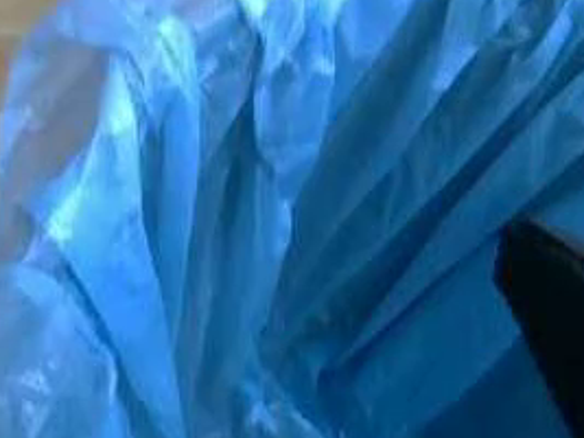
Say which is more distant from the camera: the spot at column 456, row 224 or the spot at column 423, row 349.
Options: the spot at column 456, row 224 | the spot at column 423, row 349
the spot at column 423, row 349
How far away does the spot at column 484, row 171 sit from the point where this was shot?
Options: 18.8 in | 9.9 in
9.9 in
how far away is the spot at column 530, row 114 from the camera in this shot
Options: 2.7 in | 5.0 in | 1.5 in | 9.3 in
9.3 in
